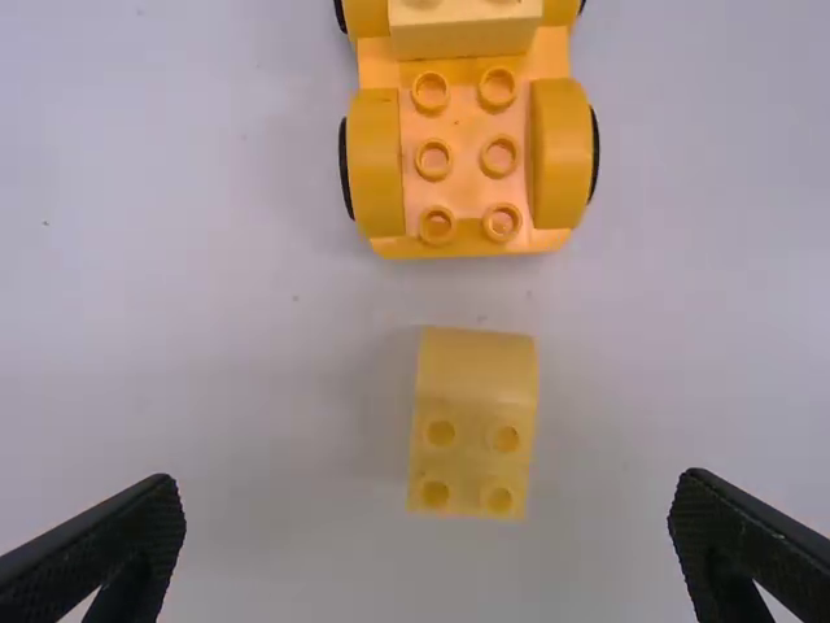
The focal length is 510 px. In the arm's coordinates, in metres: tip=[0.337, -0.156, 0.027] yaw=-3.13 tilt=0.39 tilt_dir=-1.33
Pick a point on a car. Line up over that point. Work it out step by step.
Car: at (467, 169)
Going straight down, the gripper lands at: (442, 437)
Offset right in the picture ≈ 0.007 m
Offset up in the picture ≈ 0.067 m
Picture right, in the arm's axes = (cos(yaw), sin(yaw)) = (cos(-3.13), sin(-3.13)) = (-1.000, -0.012)
Picture up, in the arm's axes = (-sin(yaw), cos(yaw)) = (0.012, -1.000)
Move = offset right · picture right + offset up · picture up = 0.007 · (-1.000, -0.012) + 0.067 · (0.012, -1.000) = (-0.006, -0.067) m
New position = tip + move = (0.337, -0.156) + (-0.006, -0.067) = (0.331, -0.223) m
Distance to move = √((-0.006)² + (-0.067)²) = 0.067 m
Lined up before the move (within 0.02 m)? 0.067 ≥ 0.02, so no
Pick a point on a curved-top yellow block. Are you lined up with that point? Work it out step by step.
Curved-top yellow block: at (472, 421)
Going straight down, the gripper lands at: (442, 437)
Offset right in the picture ≈ 0.008 m
Offset up in the picture ≈ 0.004 m
Picture right, in the arm's axes = (cos(yaw), sin(yaw)) = (cos(-3.13), sin(-3.13)) = (-1.000, -0.012)
Picture up, in the arm's axes = (-sin(yaw), cos(yaw)) = (0.012, -1.000)
Move = offset right · picture right + offset up · picture up = 0.008 · (-1.000, -0.012) + 0.004 · (0.012, -1.000) = (-0.008, -0.004) m
New position = tip + move = (0.337, -0.156) + (-0.008, -0.004) = (0.329, -0.160) m
Distance to move = √((-0.008)² + (-0.004)²) = 0.009 m
Lined up (within 0.02 m)? 0.009 < 0.02, so yes
